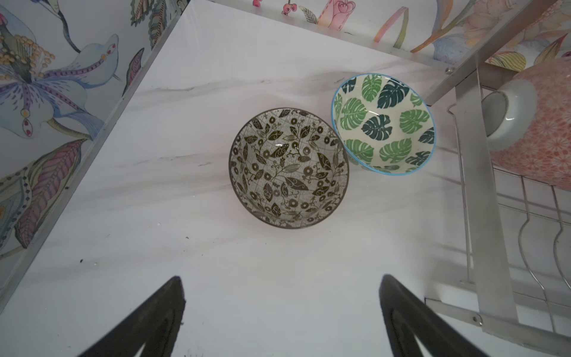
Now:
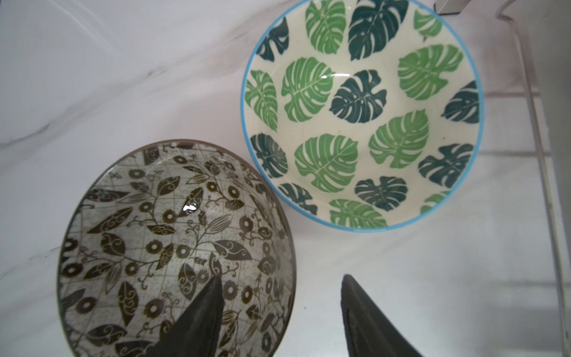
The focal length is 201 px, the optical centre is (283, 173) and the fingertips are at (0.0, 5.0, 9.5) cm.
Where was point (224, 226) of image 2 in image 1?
[294, 170]
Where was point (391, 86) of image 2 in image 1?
[395, 125]
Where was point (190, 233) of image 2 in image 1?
[273, 168]
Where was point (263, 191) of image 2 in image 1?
[336, 143]
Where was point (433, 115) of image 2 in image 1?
[414, 140]
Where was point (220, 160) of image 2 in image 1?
[316, 125]
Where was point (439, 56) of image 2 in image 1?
[419, 114]
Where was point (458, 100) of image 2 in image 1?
[426, 134]
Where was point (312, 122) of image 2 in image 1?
[351, 132]
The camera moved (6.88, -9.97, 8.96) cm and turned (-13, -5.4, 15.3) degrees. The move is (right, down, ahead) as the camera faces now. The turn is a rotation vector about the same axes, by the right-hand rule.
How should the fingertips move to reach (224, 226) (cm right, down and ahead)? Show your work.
Same point in image 1: (294, 170)
Lens distortion: small
Corrected for the turn = (294, 170) rotated by (13, 5.4, -15.3) degrees = (306, 118)
Disparity in y = 118 - 226 = -108 px
Pixels from centre = 118 - 173 = -55 px
Depth = (focal length * move down - pixels from centre * move ahead) / disparity = (201 * (-9.97) - (-55) * 8.96) / (-108) = (-2003.97 - (-492.8)) / (-108) = -1511.17 / (-108) = 14.0 cm
Right of the camera ~ -4.0 cm
Down from the camera ~ 3.4 cm
Offset = (right, down, depth) - fingertips = (-4.0, 3.4, 14.0) - (0.0, 5.0, 9.5) = (-4.0, -1.6, 4.5) cm
If I closed now, would that point be between the fingertips? no
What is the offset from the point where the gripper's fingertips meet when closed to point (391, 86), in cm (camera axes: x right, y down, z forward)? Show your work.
Same point in image 1: (395, 125)
Lens distortion: small
Corrected for the turn = (395, 125) rotated by (13, 5.4, -15.3) degrees = (409, 32)
Disparity in y = 32 - 86 = -54 px
Pixels from centre = 32 - 173 = -141 px
Depth = (focal length * move down - pixels from centre * move ahead) / disparity = (201 * (-9.97) - (-141) * 8.96) / (-54) = (-2003.97 - (-1263.36)) / (-54) = -740.61 / (-54) = 13.7 cm
Right of the camera ~ 7.4 cm
Down from the camera ~ -5.6 cm
Offset = (right, down, depth) - fingertips = (7.4, -5.6, 13.7) - (0.0, 5.0, 9.5) = (7.4, -10.6, 4.2) cm
If I closed now, would that point be between the fingertips? no
